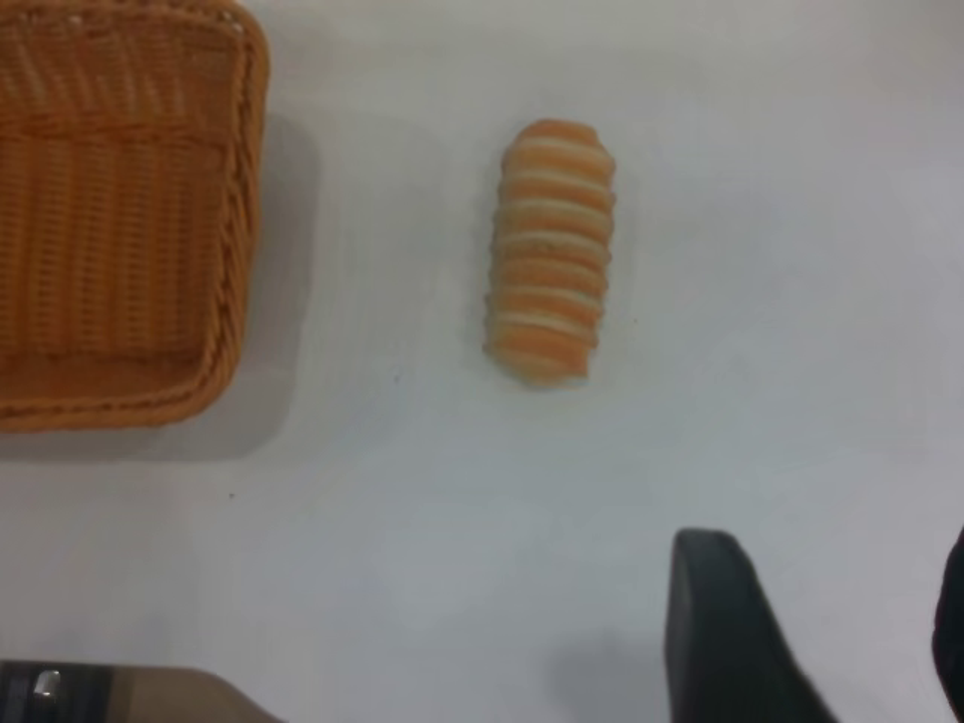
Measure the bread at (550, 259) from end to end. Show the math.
Actual span ≈ 14.3 cm
Endpoints: (538, 383), (564, 120)
Apparent span = √((564 − 538)² + (383 − 120)²) = 264 px
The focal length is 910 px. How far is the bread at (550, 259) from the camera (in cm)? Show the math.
Depth = focal length × actual span ÷ apparent span = 910 × 14.3 ÷ 264 = 49.3 cm
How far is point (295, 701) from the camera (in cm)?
44.5
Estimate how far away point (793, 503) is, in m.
0.469
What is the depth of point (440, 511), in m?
0.469
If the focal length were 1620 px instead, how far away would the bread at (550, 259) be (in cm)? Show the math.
Depth = focal length × actual span ÷ apparent span = 1620 × 14.3 ÷ 264 = 87.8 cm
